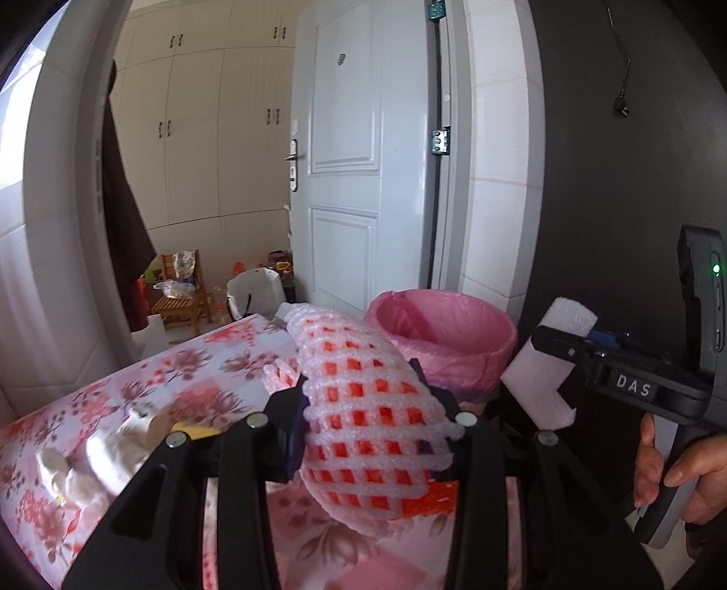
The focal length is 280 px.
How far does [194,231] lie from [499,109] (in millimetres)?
2043

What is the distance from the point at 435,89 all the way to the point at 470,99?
133 mm

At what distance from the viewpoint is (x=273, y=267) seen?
1.85 metres

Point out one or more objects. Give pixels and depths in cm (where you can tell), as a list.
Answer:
- pink-and-white foam mesh fruit sleeve (364,408)
- floral pink-and-red tablecloth (137,389): 32.1 cm

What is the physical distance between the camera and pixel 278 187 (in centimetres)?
197.5

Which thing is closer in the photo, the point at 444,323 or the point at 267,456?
the point at 267,456

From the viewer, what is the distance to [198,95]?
1.38 metres

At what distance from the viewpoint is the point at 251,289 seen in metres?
1.53

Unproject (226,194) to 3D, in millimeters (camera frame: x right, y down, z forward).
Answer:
(-1013, -784, 1809)

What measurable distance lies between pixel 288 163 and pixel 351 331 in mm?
2180

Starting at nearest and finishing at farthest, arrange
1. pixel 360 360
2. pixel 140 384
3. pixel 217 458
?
pixel 217 458 < pixel 360 360 < pixel 140 384

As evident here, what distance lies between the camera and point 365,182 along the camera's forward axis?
39.79 inches

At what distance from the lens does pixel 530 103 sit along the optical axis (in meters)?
0.47

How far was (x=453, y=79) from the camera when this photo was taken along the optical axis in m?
0.60

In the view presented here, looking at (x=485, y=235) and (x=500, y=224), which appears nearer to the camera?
(x=500, y=224)

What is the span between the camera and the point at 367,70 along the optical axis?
0.82 metres

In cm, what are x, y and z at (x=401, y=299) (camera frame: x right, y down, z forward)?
(7.2, 0.0, 51.4)

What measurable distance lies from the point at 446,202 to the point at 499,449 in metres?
0.82
